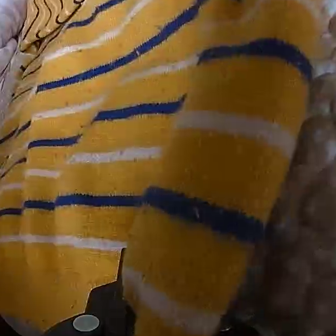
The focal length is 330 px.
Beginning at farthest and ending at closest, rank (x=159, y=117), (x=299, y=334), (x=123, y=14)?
(x=123, y=14), (x=159, y=117), (x=299, y=334)

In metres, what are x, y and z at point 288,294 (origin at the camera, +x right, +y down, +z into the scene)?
(0.035, 0.036, 0.086)

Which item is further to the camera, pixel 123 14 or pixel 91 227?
pixel 123 14

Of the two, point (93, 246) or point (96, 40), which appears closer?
point (93, 246)

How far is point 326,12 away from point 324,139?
0.158 ft

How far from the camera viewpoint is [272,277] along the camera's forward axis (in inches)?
3.62

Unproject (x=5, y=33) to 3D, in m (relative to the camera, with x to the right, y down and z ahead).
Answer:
(-0.381, -0.324, 0.672)

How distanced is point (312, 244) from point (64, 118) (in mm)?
138

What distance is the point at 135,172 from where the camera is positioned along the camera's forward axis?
0.382 feet

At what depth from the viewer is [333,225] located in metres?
0.083

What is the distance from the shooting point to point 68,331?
0.074 metres

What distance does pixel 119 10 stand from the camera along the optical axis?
0.515 feet

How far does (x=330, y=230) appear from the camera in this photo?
0.272ft

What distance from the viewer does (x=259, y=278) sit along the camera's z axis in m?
0.095

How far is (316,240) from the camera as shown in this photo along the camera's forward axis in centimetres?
8.5

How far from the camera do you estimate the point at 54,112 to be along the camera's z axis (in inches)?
7.04

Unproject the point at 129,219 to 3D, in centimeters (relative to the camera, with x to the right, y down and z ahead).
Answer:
(-1.4, 1.8, 11.6)

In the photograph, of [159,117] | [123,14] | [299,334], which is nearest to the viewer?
[299,334]

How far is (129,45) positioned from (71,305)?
119 millimetres

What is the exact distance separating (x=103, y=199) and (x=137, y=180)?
2.0cm

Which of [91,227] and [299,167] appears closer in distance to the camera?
[299,167]

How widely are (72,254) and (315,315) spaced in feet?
0.329

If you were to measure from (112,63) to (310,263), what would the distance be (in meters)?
0.121
